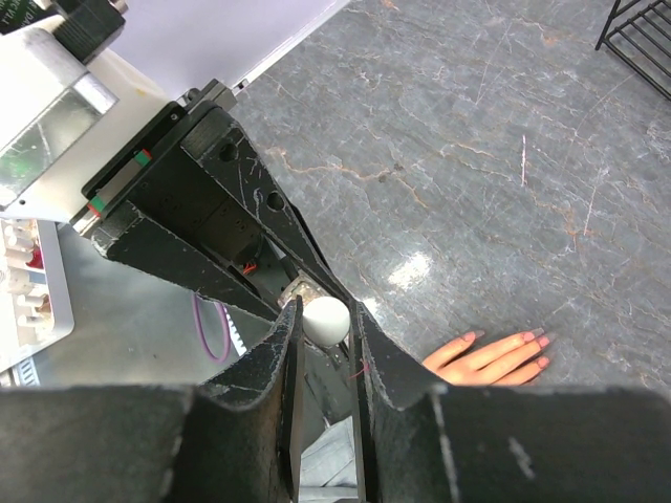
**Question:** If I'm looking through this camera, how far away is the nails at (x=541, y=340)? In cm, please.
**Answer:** Roughly 43.7 cm

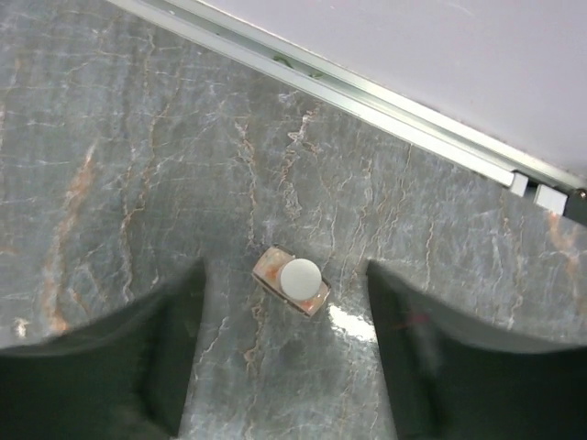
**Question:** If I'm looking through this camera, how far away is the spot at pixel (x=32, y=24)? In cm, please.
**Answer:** Roughly 21.0 cm

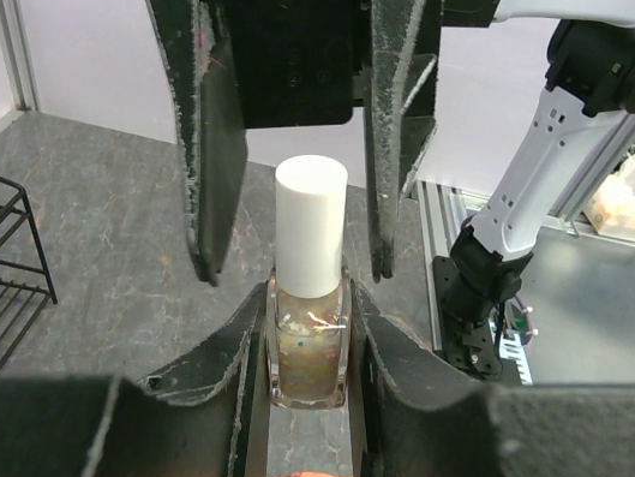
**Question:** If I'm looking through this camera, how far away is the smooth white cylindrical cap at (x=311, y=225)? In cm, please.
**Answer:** Roughly 9.8 cm

